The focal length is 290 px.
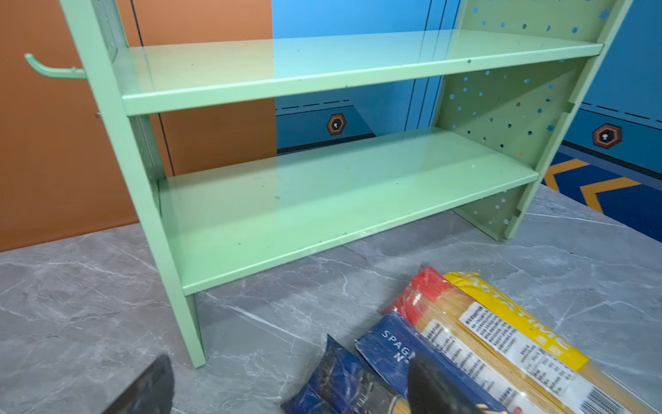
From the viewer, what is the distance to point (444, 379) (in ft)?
0.28

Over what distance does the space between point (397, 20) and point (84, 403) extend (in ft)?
2.33

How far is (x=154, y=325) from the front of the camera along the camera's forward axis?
13.18 inches

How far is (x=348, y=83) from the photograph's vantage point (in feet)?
0.71

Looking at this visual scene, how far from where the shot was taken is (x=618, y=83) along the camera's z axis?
24.53 inches

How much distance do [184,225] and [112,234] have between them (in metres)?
0.27

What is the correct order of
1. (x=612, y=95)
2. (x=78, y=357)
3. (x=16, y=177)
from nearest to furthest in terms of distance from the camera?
(x=78, y=357), (x=16, y=177), (x=612, y=95)

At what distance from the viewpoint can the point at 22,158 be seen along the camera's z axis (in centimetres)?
37.7

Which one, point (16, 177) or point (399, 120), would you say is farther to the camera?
point (399, 120)

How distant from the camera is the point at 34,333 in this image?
30.7cm

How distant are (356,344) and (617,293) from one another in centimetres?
39.4

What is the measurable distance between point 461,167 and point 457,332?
0.22m

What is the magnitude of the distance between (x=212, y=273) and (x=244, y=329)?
129 mm

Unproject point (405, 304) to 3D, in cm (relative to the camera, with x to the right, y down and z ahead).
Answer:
(8.8, 11.2, 36.9)

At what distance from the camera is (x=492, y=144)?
507 millimetres

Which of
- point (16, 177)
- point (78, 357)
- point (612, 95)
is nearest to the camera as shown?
point (78, 357)

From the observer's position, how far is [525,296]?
0.44 meters

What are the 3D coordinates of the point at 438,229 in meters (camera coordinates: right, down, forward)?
(0.185, 0.037, 0.541)

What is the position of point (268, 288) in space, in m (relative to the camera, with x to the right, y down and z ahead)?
(-0.091, 0.108, 0.399)

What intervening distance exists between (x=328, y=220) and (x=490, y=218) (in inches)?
13.82

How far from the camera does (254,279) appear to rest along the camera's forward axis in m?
0.41

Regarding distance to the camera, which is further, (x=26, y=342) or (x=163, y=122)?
(x=163, y=122)

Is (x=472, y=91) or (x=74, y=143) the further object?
(x=472, y=91)
